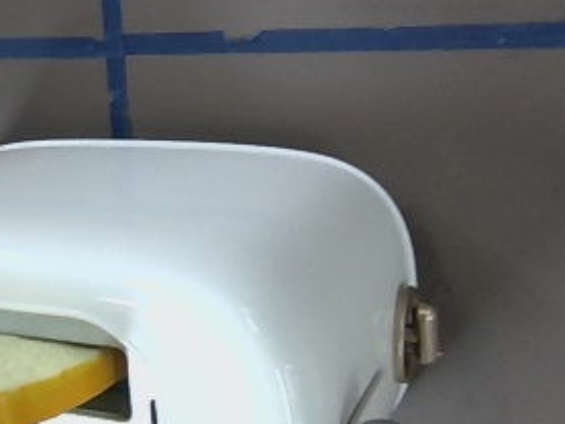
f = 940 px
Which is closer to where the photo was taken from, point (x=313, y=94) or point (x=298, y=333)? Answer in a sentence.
The nearer to the camera, of point (x=313, y=94) and point (x=298, y=333), is point (x=298, y=333).
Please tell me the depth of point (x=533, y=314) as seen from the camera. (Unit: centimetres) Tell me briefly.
In camera coordinates, point (x=533, y=314) has a depth of 41.5 cm.
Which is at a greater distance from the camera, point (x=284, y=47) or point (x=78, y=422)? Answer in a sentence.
Depth comparison of point (x=284, y=47) and point (x=78, y=422): the farther is point (x=284, y=47).
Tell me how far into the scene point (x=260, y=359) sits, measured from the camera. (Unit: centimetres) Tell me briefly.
From the lens, point (x=260, y=359) is about 27.8 cm away.
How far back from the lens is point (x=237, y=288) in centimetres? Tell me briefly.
The camera depth at point (x=237, y=288) is 28.4 cm.
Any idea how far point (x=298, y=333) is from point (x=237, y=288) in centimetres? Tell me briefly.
Point (x=298, y=333) and point (x=237, y=288) are 2.4 cm apart.
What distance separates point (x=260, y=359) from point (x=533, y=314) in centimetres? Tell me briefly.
Point (x=260, y=359) and point (x=533, y=314) sit about 17.8 cm from each other.
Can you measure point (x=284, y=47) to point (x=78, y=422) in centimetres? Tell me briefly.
The distance separating point (x=284, y=47) and point (x=78, y=422) is roughly 19.2 cm.
